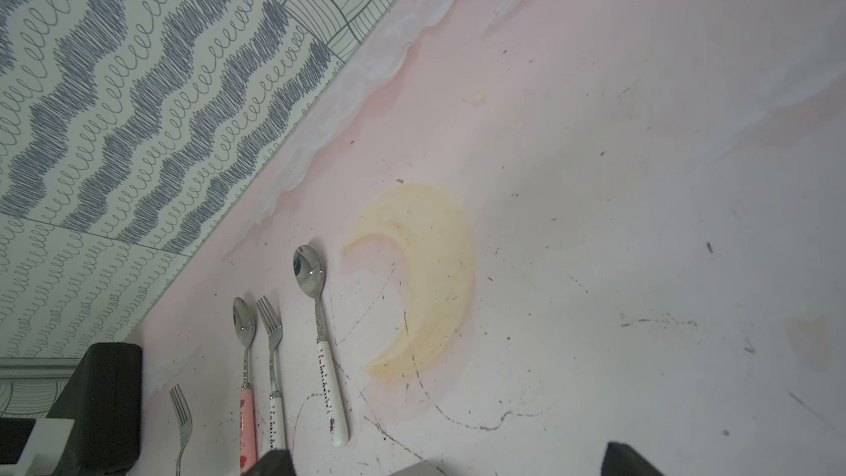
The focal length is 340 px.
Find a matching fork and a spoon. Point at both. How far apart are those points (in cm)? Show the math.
Matching fork: pixel (269, 315), depth: about 37.0 cm
Spoon: pixel (309, 269), depth: about 32.5 cm
Offset in the image plane: about 7.7 cm
Depth offset = 37.0 - 32.5 = 4.5 cm
Distance = sqrt(offset in the image plane^2 + depth offset^2) = sqrt(7.7^2 + 4.5^2) = 8.9 cm
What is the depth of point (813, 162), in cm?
14.7
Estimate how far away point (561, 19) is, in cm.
23.9
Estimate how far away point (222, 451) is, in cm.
37.0
